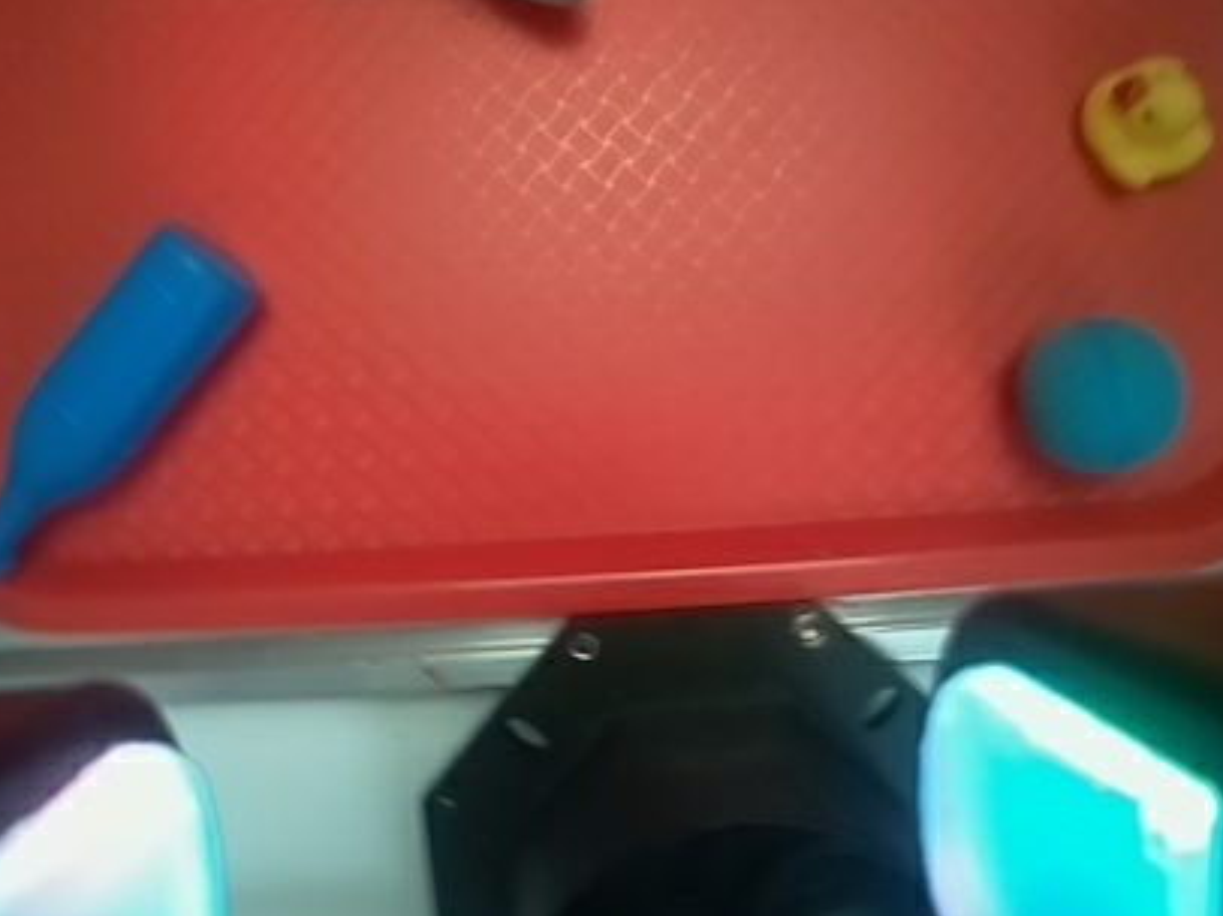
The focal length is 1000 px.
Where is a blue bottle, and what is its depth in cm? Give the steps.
Pixel: (182, 299)
Endpoints: (46, 372), (140, 448)
Size in the image = √((140 - 46)² + (448 - 372)²) = 121 px
True size ≈ 3.1 cm
Depth = focal length × true size / size in the image = 1000 × 3.1 / 121 = 25.6 cm
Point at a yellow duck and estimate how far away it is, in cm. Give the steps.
Pixel: (1146, 112)
Endpoints: (1090, 152), (1203, 95)
Size in the image = √((1203 - 1090)² + (152 - 95)²) = 127 px
True size ≈ 3.3 cm
Depth = focal length × true size / size in the image = 1000 × 3.3 / 127 = 26.0 cm
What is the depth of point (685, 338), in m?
0.271
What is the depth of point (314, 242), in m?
0.274
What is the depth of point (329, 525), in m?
0.273
